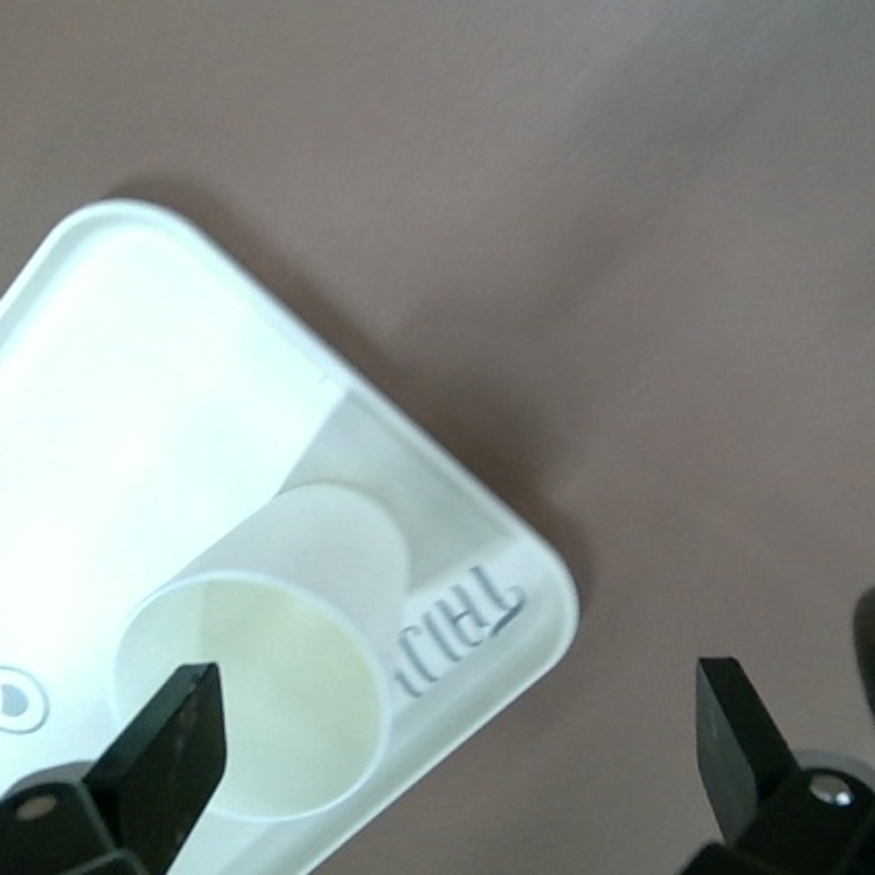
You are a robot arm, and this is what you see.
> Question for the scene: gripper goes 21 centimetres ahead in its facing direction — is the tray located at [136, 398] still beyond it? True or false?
False.
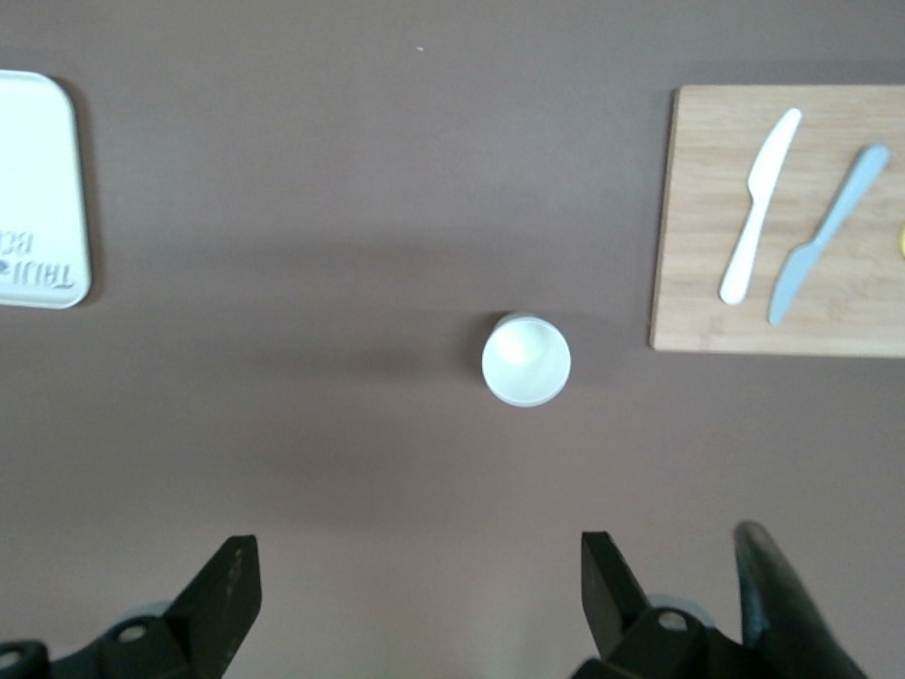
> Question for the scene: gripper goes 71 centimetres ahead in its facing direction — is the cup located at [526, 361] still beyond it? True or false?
False.
